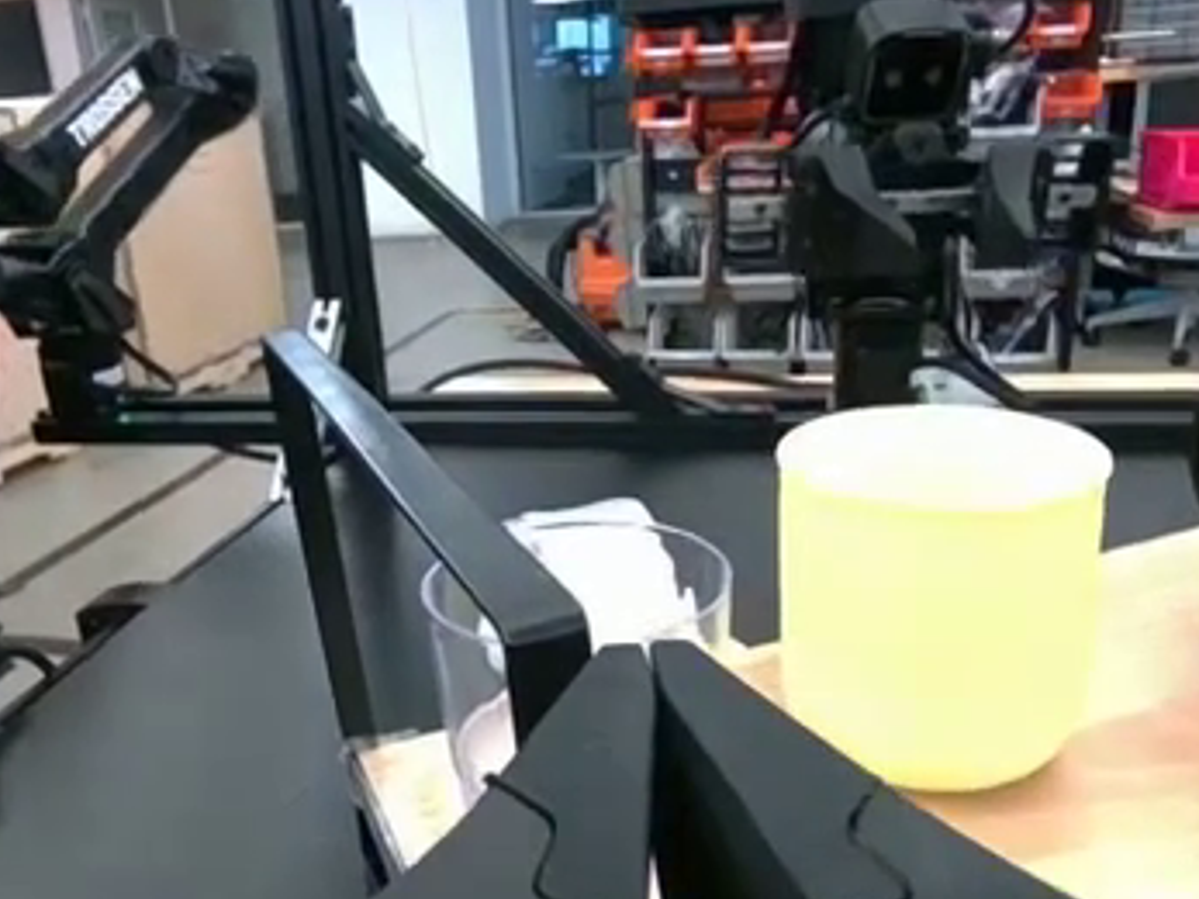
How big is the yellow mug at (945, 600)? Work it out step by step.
True span ≈ 11.1 cm
Edge pixels: (945, 406), (945, 790)
Span in the image = 790 - 406 = 384 px
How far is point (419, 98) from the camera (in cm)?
492.9
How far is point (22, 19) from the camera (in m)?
4.410
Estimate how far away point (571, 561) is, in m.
0.538
